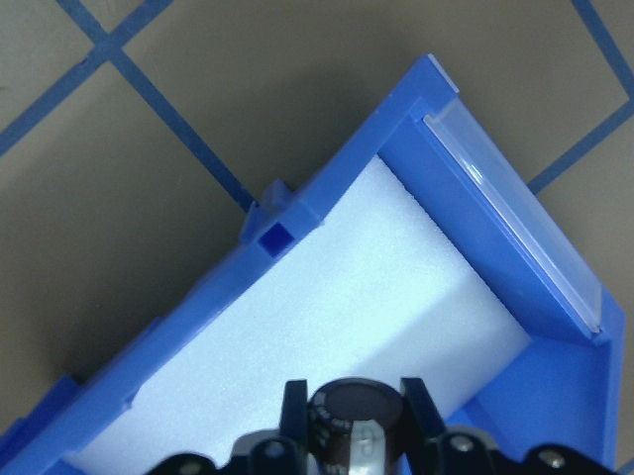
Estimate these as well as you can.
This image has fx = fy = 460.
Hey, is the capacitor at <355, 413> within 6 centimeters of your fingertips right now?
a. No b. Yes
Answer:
b. Yes
